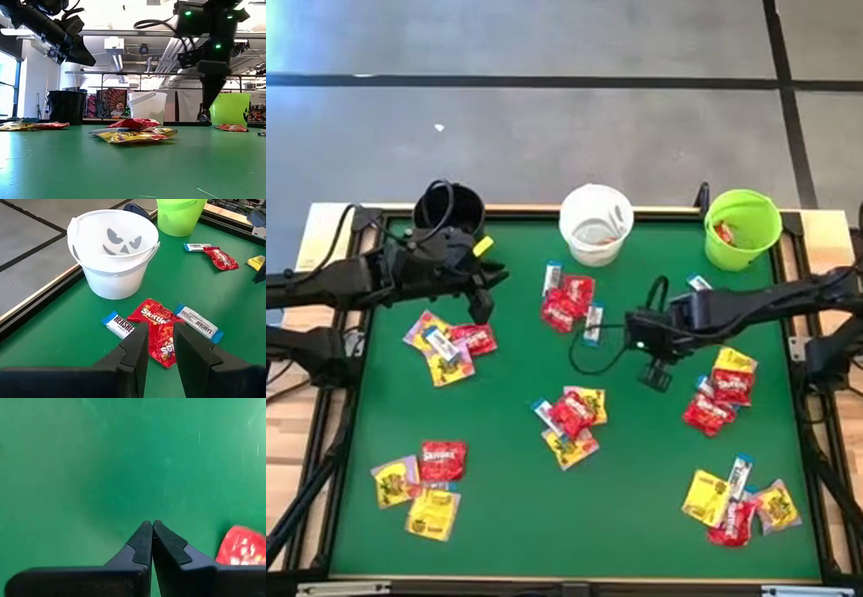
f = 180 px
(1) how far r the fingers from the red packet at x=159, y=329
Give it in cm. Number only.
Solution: 19.6
